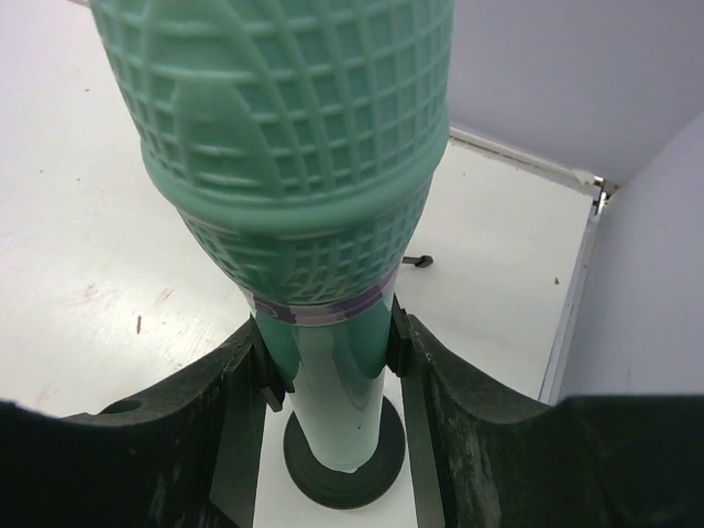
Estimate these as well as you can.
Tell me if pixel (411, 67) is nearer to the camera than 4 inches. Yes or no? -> Yes
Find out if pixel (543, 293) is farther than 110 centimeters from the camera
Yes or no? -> No
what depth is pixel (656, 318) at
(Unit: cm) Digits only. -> 35.5
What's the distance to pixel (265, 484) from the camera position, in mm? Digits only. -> 396
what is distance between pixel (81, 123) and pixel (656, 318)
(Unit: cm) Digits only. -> 66.2
